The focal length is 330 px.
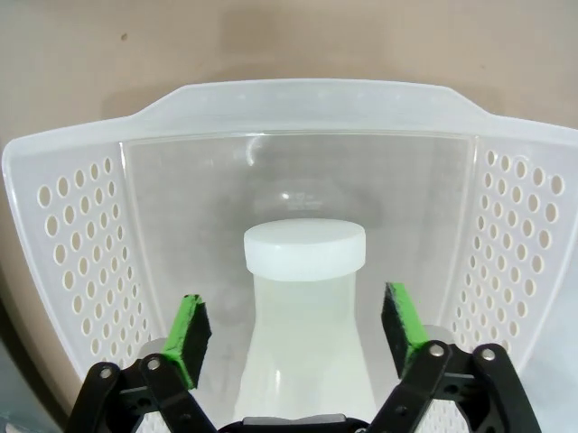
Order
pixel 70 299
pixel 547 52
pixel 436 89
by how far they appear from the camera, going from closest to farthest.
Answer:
pixel 436 89 < pixel 70 299 < pixel 547 52

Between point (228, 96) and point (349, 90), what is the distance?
30mm

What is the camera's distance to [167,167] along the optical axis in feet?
0.51

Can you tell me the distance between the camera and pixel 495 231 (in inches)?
5.76

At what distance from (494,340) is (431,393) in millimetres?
101

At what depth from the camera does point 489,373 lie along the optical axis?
0.07m

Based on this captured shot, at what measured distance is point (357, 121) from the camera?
8.3 cm

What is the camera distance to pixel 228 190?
6.40 inches

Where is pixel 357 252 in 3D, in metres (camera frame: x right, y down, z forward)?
(0.028, 0.012, 0.136)

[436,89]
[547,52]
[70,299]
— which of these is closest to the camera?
[436,89]

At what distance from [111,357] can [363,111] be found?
0.16 metres

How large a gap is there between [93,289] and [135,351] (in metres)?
0.06

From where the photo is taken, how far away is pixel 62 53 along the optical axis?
0.13m

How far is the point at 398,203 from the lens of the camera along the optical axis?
0.17 meters

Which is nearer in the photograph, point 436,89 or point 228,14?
point 436,89

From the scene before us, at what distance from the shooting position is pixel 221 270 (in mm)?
179

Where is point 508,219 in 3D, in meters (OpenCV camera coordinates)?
(0.106, -0.002, 0.135)

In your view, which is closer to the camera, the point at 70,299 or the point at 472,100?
the point at 70,299

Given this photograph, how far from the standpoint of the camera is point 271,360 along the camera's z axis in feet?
0.44

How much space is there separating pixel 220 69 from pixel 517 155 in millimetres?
145

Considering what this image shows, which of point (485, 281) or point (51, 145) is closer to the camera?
point (51, 145)

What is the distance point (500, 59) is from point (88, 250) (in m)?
0.23

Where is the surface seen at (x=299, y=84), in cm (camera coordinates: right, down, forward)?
(0.2, -3.4, 7.5)
